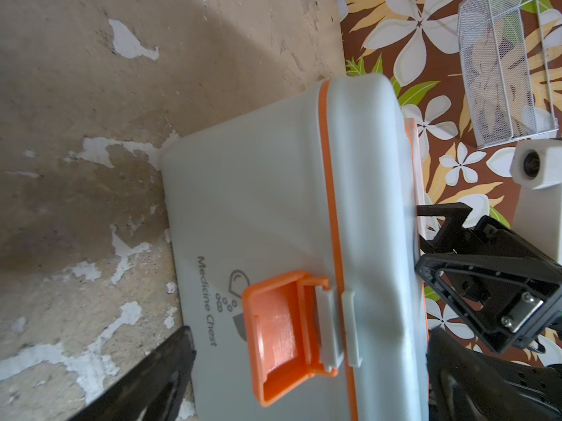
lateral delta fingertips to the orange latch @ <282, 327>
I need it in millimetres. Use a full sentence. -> The lateral move that lines the hand up with the orange latch @ <282, 327> is 13 millimeters to the left.
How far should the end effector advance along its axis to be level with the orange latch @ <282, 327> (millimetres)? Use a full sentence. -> Counting only the direction the gripper points, the orange latch @ <282, 327> is ahead of the jaw tips by 9 millimeters.
